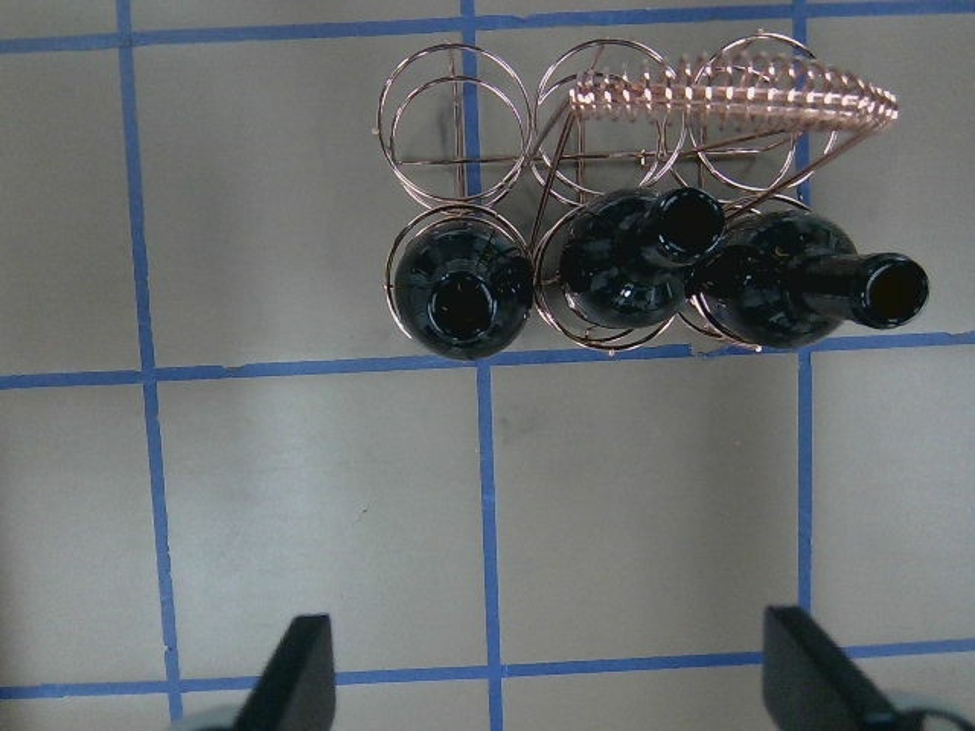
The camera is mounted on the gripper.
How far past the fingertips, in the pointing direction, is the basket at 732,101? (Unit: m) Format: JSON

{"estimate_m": 0.035}

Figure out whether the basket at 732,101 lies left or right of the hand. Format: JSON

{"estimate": "right"}

